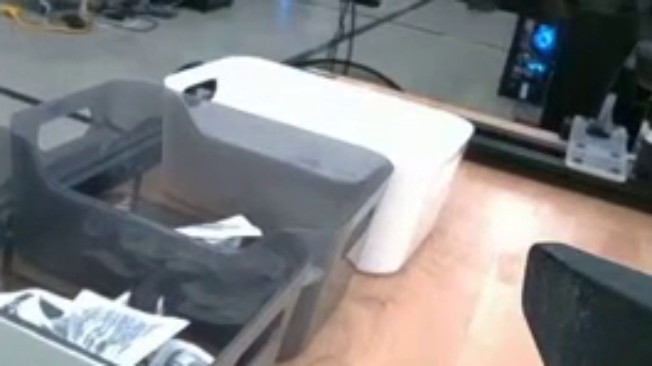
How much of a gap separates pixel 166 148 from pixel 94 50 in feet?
8.605

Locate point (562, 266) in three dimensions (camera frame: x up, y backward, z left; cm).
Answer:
(-1.0, -10.6, -2.8)

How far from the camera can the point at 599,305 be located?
99mm

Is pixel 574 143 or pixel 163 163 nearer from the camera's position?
pixel 163 163

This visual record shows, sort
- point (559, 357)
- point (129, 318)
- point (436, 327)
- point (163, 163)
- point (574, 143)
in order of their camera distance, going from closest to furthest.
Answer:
point (559, 357), point (129, 318), point (436, 327), point (163, 163), point (574, 143)

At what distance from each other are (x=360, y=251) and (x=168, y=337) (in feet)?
0.615

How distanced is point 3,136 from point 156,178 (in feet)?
0.490

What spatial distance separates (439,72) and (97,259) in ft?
11.003

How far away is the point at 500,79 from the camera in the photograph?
3.643m

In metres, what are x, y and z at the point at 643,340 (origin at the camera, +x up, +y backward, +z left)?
(-0.016, -0.092, -0.032)

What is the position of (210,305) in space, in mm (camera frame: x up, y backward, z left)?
(-59, -381, 56)

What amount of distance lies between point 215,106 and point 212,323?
0.566ft

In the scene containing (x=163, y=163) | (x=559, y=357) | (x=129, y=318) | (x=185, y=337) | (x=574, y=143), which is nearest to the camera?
(x=559, y=357)

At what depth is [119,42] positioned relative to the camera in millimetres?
3141

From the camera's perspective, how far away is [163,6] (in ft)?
12.294

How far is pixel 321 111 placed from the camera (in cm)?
57.7

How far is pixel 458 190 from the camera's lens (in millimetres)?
684

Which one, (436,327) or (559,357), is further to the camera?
(436,327)

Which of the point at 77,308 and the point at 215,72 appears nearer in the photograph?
the point at 77,308

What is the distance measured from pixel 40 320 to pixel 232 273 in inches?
3.58

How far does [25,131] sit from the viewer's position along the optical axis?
40.3cm

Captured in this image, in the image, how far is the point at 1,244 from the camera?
408 mm

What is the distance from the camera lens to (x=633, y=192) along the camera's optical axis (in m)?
0.732
